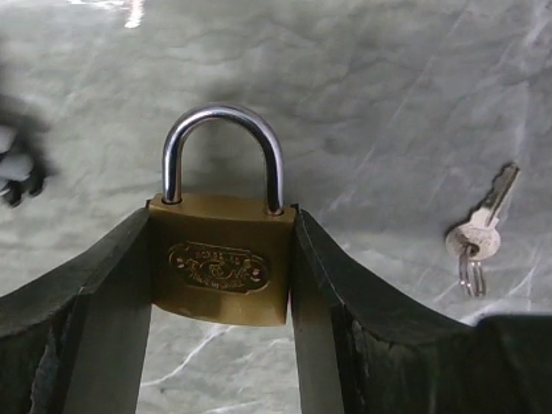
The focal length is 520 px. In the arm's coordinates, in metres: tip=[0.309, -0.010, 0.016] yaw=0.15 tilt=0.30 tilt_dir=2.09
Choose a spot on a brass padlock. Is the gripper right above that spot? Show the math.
Brass padlock: at (220, 246)
Going straight down, the gripper lands at: (221, 219)
Error right in the picture ≈ 0.002 m
Error up in the picture ≈ 0.006 m (as if seen from straight overhead; perspective puts the point's pixel below the landing spot)
Picture right, in the arm's axes = (cos(yaw), sin(yaw)) = (cos(0.15), sin(0.15)) = (0.989, 0.149)
Picture up, in the arm's axes = (-sin(yaw), cos(yaw)) = (-0.149, 0.989)
Move = error right * picture right + error up * picture up = 0.002 * (0.989, 0.149) + 0.006 * (-0.149, 0.989) = (0.001, 0.006) m
Target = tip + move = (0.309, -0.010) + (0.001, 0.006) = (0.310, -0.004) m
Length of the move = sqrt(0.001^2 + 0.006^2) = 0.006 m
Lined up (within 0.02 m)? 0.006 < 0.02, so yes
